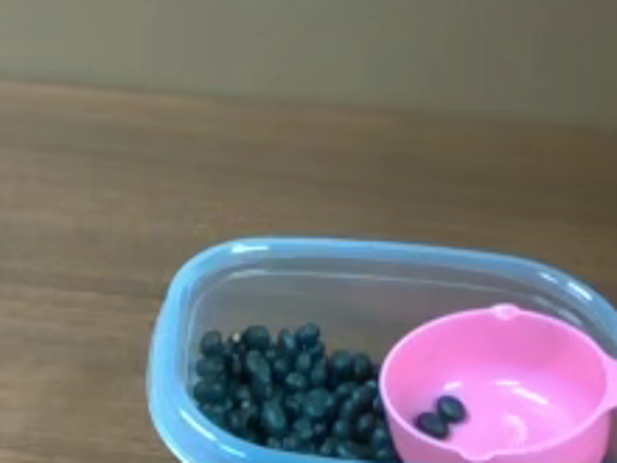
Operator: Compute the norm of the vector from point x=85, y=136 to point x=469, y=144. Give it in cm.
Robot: 25.1
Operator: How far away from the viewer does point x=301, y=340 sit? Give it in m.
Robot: 0.347
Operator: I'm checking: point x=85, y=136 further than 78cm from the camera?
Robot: No.
